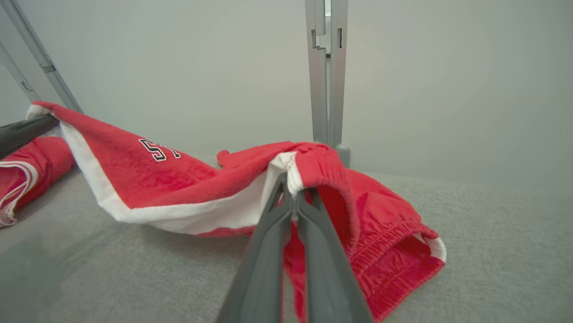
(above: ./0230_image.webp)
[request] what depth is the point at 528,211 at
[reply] 22.1 centimeters
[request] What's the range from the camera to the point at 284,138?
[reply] 60.9 centimeters
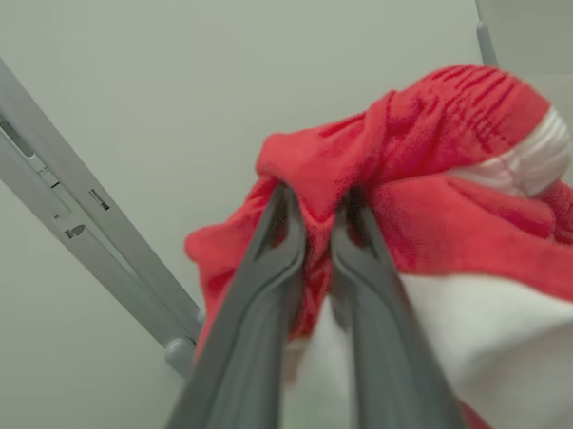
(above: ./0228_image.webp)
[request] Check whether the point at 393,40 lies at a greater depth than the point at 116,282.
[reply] Yes
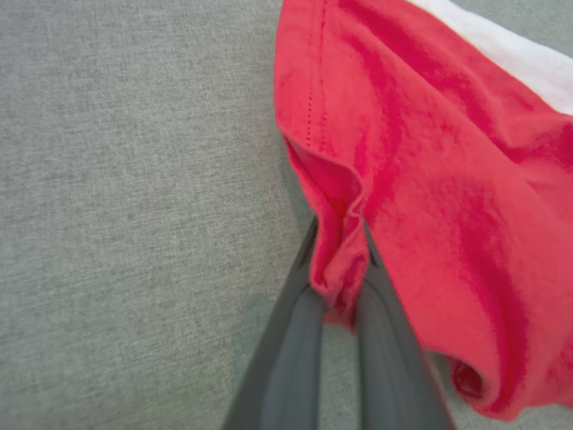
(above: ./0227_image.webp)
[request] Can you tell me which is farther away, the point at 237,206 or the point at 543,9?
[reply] The point at 543,9
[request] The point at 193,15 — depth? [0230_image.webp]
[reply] 49.6 centimeters
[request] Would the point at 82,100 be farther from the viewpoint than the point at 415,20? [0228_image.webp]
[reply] No
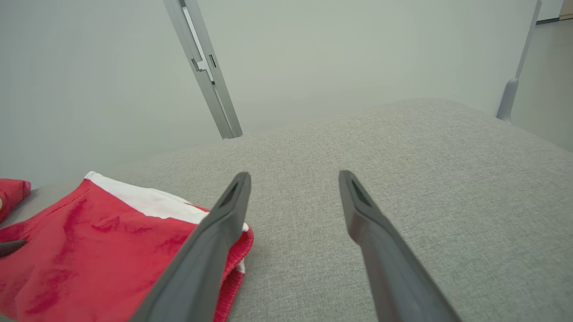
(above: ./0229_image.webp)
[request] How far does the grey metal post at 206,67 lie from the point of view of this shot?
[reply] 64.1 centimeters
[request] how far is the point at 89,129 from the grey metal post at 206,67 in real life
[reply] 45.2 centimeters
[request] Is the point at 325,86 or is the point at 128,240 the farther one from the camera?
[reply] The point at 325,86
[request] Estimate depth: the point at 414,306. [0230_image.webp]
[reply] 15.7 centimeters
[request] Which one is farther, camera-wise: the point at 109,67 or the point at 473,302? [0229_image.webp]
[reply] The point at 109,67
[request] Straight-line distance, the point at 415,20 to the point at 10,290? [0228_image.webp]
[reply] 84.9 centimeters
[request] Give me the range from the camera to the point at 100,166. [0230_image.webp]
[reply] 19.0 centimeters
